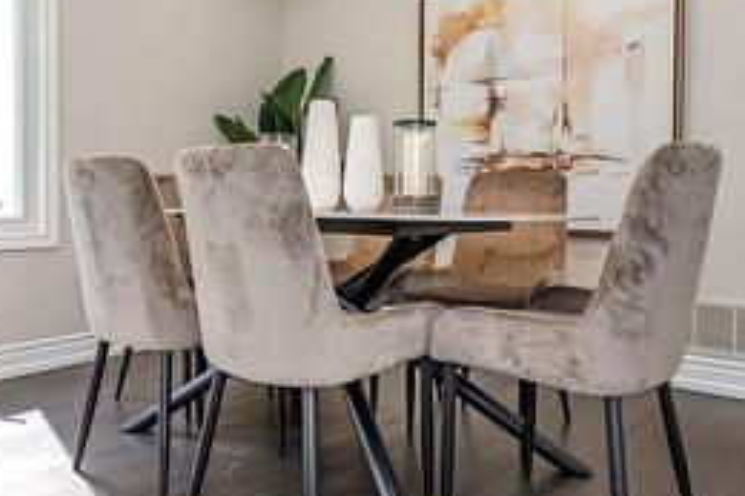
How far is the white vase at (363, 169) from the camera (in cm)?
208.8
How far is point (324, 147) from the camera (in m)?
2.211
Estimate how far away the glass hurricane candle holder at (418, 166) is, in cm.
216.6
